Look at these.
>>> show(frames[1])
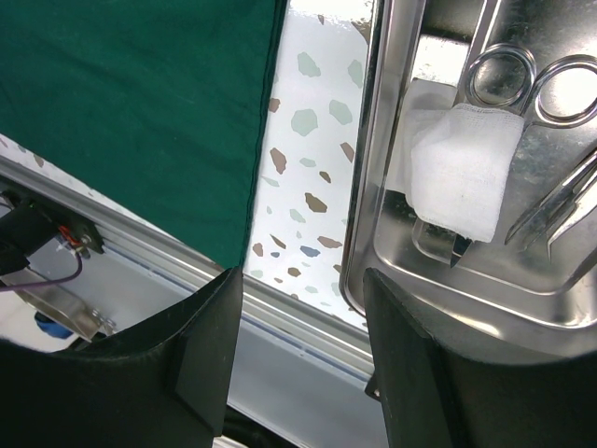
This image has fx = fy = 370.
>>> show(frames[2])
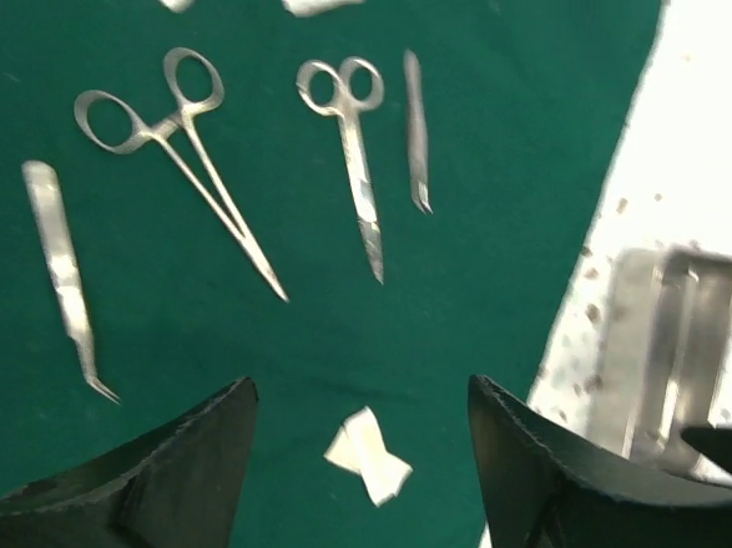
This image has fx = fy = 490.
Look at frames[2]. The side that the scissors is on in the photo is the left.
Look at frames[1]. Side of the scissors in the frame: right.
